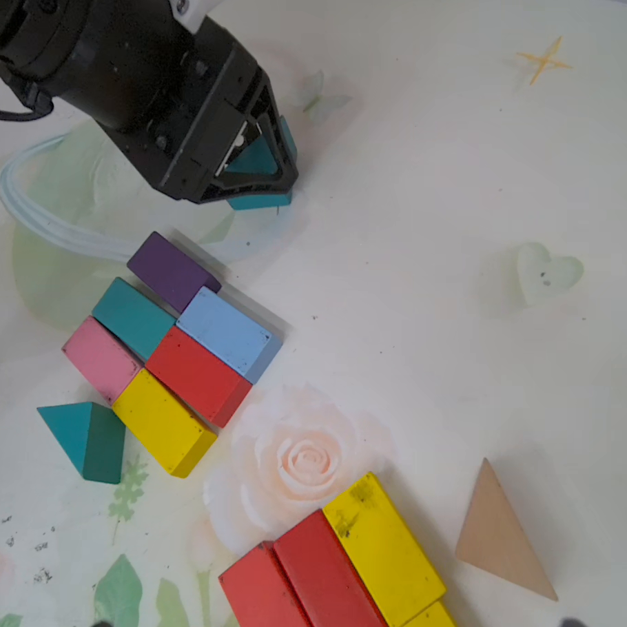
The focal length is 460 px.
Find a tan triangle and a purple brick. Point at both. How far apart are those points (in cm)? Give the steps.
Tan triangle: at (495, 549), depth: about 18.8 cm
Purple brick: at (160, 264), depth: about 29.3 cm
Offset in the image plane: about 21.9 cm
Depth offset = 29.3 - 18.8 = 10.5 cm
Total distance = sqrt(offset in the image plane^2 + depth offset^2) = sqrt(21.9^2 + 10.5^2) = 24.3 cm
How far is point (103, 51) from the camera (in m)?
0.181
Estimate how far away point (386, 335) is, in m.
0.257
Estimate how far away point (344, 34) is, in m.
0.331
